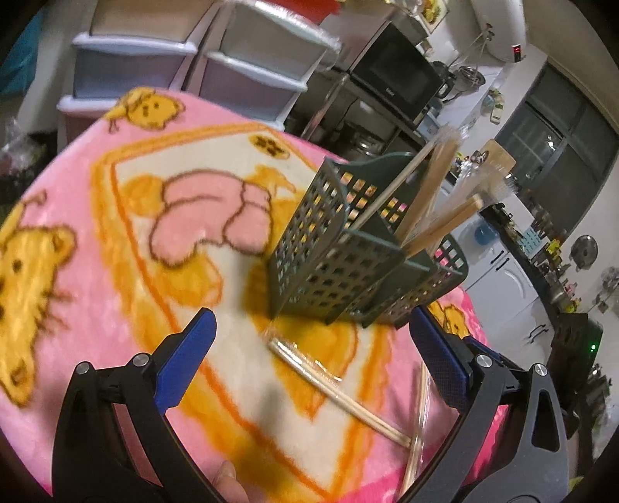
Can you tell if the spot at pixel [139, 290] is more than 40 centimetres away from the camera? (yes/no)
Answer:
no
Does the spot at pixel [425, 370] fall at a range of less than 10 centimetres from the camera? (yes/no)
Answer:
no
The spot at pixel [430, 93] and the spot at pixel [152, 246]: which is further from the camera?
Answer:
the spot at pixel [430, 93]
How far from the camera would you say the spot at pixel [357, 436] is? I need it in centimetres. Say it as you would aloud.
Answer:
fifteen centimetres
Identify whichever of the spot at pixel [265, 139] and the spot at pixel [355, 375] lies farther from the camera.
Answer:
the spot at pixel [265, 139]
Could you tell me how far apart the spot at pixel [355, 375] and the spot at pixel [425, 370] really are? I need it in centimetres. Say it as you would aloud.
Answer:
twelve centimetres
